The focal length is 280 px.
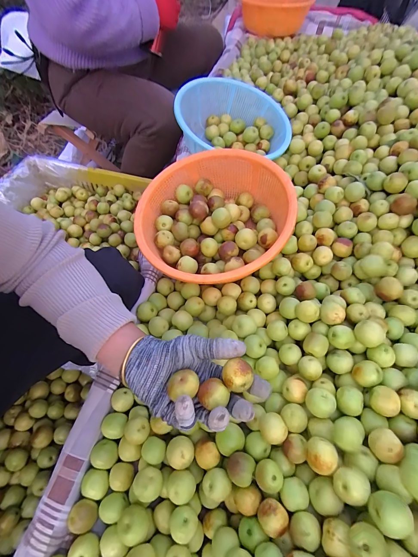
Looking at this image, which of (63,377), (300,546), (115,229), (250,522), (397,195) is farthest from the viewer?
(115,229)

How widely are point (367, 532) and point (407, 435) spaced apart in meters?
0.12

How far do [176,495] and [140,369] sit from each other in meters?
0.16

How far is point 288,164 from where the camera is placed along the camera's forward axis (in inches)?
25.16

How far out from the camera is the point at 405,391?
339 millimetres

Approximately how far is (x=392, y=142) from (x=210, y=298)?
0.50m

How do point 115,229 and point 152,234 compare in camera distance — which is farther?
point 115,229

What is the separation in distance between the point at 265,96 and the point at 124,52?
1.375 feet

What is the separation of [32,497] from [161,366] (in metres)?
0.42

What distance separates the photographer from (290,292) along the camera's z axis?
1.478 feet

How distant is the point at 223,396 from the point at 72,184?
0.88 metres

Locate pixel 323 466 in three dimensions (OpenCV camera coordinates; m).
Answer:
(0.121, 0.200, 0.296)

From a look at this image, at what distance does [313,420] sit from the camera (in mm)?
344

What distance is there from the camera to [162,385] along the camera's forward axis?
297 millimetres

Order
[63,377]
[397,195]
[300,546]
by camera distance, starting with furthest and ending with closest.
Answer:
1. [63,377]
2. [397,195]
3. [300,546]

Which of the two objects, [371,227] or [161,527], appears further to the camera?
[371,227]

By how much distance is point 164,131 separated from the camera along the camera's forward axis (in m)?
0.77

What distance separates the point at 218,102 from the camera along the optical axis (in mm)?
851

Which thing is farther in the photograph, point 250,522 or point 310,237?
point 310,237

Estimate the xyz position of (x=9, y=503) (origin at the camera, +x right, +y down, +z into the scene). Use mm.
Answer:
(-336, 378, 469)

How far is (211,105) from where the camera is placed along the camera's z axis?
85.6 centimetres

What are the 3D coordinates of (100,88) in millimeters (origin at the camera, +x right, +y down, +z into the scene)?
(-328, -574, 842)

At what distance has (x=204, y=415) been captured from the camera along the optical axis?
0.936ft
